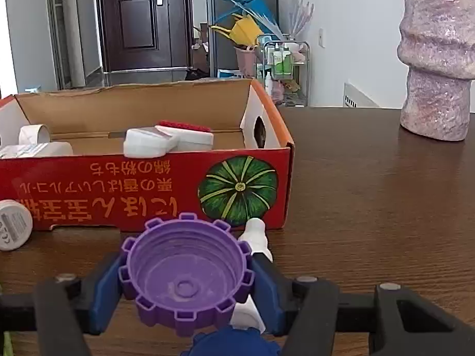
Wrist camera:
<question>How far would I have to move to get from the purple cap at (186, 272) to the red cardboard box at (238, 181) in a straight line? [cm]</question>
<answer>The distance from the purple cap at (186, 272) to the red cardboard box at (238, 181) is 14.8 centimetres.</answer>
<question>Could you estimate how far the red cardboard box is from the camera? [cm]</question>
<answer>The red cardboard box is at a depth of 27.9 centimetres.</answer>
<question>Does the purple cap measure less than 3 centimetres from side to side? (Y/N)</question>
<answer>N</answer>
